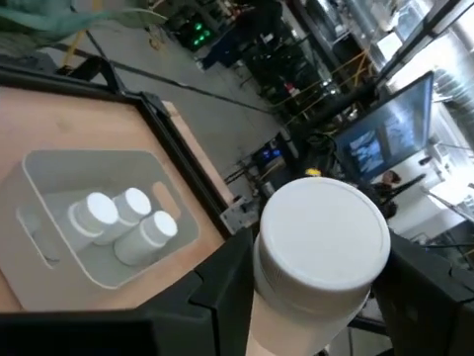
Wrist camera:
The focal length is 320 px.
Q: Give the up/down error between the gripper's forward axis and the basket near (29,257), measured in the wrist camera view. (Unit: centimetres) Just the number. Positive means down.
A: 8.9
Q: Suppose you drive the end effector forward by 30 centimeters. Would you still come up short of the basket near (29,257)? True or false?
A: false
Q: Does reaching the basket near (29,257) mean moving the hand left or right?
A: left
